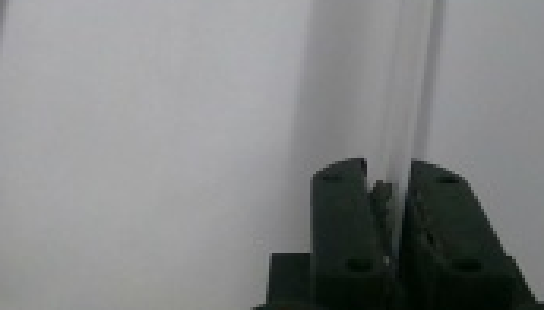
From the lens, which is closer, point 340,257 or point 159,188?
point 340,257

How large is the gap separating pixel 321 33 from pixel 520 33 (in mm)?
55

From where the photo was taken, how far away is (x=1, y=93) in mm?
185

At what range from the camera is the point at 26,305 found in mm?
175

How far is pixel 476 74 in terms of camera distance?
18.3 centimetres

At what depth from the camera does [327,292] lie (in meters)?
0.079

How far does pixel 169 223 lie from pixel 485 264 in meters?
0.111

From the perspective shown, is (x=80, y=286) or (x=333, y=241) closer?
(x=333, y=241)

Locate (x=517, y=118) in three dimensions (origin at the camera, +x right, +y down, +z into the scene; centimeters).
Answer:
(6.6, -1.0, 18.1)

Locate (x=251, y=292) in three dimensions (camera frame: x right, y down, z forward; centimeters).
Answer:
(-0.5, 3.5, 17.2)

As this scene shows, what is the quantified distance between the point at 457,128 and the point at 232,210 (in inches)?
2.49

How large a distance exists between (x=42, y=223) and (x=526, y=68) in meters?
0.134

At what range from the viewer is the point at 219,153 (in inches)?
7.08

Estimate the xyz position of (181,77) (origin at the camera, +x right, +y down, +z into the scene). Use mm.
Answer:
(-23, -20, 184)

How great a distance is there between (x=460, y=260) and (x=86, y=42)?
13.5 cm

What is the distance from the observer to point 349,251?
84mm

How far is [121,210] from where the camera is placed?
0.179m

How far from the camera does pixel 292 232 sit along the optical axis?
0.174 metres

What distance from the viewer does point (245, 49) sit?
184mm

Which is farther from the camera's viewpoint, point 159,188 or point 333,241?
point 159,188
